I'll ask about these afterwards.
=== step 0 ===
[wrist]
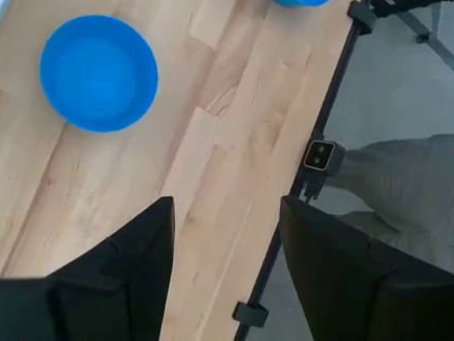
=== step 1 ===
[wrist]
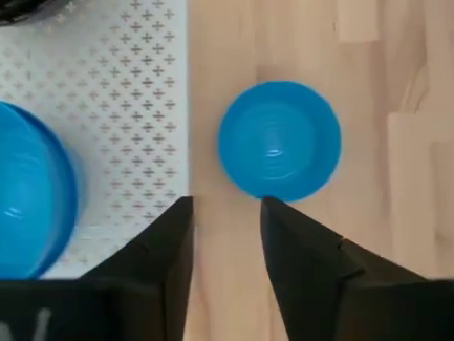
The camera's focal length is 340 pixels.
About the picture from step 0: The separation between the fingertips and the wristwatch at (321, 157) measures 422 mm.
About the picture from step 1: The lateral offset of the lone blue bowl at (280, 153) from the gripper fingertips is 78 mm right.
